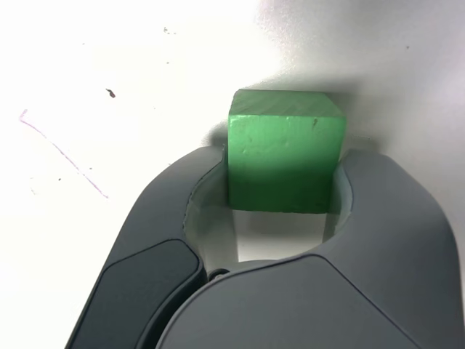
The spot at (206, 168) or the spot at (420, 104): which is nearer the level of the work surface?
the spot at (420, 104)
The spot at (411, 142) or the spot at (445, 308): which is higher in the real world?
the spot at (445, 308)
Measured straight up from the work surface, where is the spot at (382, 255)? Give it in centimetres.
approx. 8.3 cm
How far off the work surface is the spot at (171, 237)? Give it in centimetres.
approx. 7.6 cm
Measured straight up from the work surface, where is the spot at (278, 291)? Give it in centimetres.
approx. 9.3 cm
